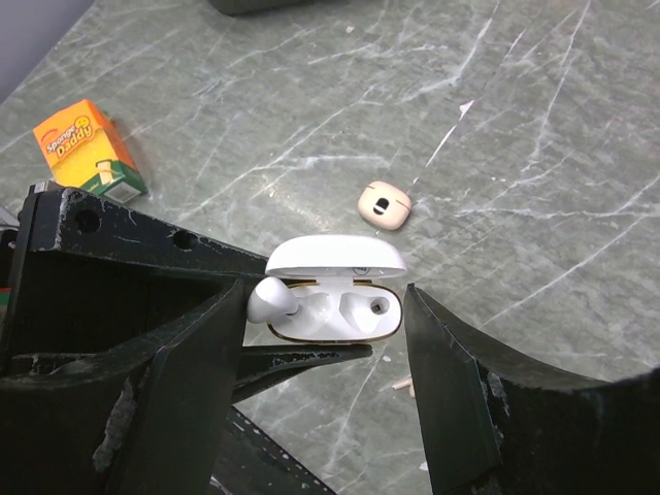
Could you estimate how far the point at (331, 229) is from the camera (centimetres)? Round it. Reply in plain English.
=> The range from the camera to the point at (331, 229) is 45 cm.
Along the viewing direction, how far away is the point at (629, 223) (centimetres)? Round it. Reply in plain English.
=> Measured from the camera, the point at (629, 223) is 42 cm away.
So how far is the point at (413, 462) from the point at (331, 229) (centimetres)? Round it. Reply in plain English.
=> Going straight from the point at (413, 462) to the point at (331, 229) covers 25 cm.
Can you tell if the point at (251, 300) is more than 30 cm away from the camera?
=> no
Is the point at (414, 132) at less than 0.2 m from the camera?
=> no
